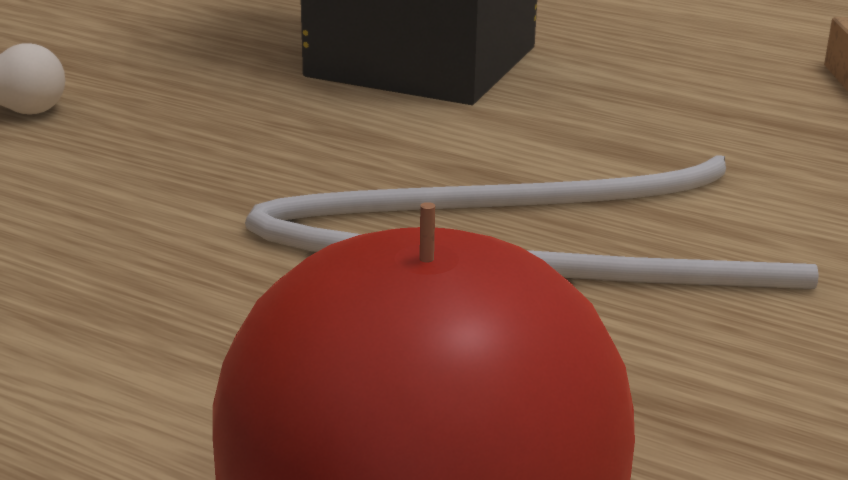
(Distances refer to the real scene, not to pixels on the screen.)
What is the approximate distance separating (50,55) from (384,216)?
0.144m

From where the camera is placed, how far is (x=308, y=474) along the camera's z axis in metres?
0.202

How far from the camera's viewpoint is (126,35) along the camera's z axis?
0.534 m

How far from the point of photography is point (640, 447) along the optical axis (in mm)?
290

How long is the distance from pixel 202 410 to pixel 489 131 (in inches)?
7.28

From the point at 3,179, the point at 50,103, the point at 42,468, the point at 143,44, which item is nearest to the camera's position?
the point at 42,468

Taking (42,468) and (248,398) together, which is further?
(42,468)

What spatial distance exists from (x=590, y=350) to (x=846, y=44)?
0.318 metres

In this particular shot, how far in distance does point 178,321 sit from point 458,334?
14.7 centimetres

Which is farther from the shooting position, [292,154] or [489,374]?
[292,154]

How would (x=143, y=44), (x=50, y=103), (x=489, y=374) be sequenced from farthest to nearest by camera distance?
1. (x=143, y=44)
2. (x=50, y=103)
3. (x=489, y=374)

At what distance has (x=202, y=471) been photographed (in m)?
0.280

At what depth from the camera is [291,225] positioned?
369 mm

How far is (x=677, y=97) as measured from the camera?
0.482m

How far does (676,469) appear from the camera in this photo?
284 millimetres

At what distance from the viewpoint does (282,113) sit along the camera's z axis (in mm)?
462

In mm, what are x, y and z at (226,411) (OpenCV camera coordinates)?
(-34, 29, 219)

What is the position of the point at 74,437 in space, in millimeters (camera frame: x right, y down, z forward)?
(-79, 45, 290)

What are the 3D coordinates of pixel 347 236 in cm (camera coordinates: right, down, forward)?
(-2.2, -0.1, 36.4)

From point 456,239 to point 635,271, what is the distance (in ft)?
0.444

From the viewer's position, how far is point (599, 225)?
388 mm
